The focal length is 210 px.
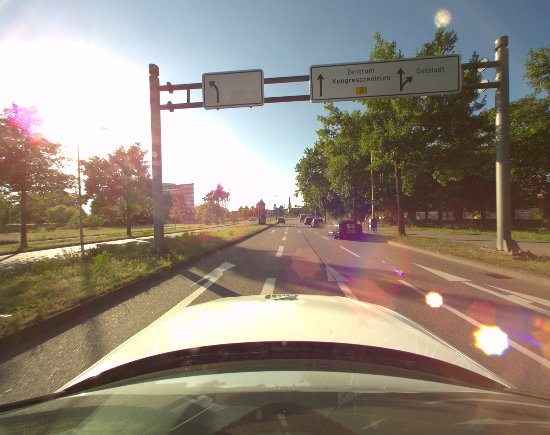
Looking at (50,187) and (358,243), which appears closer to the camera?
(358,243)

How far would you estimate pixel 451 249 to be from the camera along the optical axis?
8.24 m

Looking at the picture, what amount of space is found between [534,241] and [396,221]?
662 inches

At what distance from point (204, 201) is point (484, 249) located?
166 feet

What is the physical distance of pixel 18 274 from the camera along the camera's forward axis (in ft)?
17.1

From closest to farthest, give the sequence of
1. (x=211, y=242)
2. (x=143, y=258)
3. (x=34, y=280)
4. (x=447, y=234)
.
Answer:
(x=34, y=280) < (x=143, y=258) < (x=211, y=242) < (x=447, y=234)

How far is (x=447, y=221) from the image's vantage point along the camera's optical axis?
63.6 ft

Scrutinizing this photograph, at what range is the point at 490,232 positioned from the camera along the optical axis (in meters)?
14.2

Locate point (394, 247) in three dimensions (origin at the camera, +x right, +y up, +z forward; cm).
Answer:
(561, -151, 999)

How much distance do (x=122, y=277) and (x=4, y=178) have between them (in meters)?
16.2

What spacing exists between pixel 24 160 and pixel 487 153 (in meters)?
31.5

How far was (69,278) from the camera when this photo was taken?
5.00 m

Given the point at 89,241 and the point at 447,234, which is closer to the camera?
the point at 447,234

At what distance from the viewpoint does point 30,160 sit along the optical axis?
44.2 ft

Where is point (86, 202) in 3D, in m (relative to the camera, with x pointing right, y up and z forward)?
(-19.04, 1.39, 20.38)

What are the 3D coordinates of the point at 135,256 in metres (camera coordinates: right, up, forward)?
(-5.12, -1.41, 7.38)

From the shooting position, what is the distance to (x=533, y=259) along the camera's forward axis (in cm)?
636

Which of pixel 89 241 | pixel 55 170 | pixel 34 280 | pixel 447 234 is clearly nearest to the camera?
pixel 34 280

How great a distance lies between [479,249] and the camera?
25.2 feet

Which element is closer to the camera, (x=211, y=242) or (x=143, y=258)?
(x=143, y=258)

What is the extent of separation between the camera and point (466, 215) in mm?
17665

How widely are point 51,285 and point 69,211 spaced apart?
9753 cm

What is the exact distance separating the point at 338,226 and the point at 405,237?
3.90 meters
